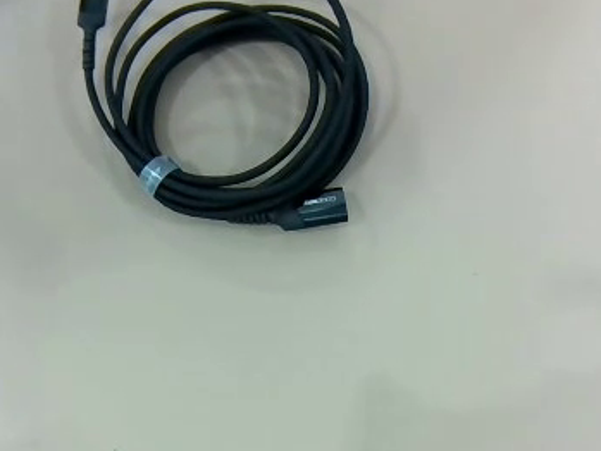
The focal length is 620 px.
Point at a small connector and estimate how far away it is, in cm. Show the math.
Position in the image: (324, 209)
Edges: (273, 221), (345, 204)
Apparent span = sqrt((345 - 273)^2 + (221 - 204)^2) = 74 px
Physical span ≈ 3.4 cm
Depth = focal length * physical span / apparent span = 620 * 3.4 / 74 = 28.5 cm
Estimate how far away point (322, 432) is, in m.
0.29
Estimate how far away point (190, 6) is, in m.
0.29
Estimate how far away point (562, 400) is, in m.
0.30
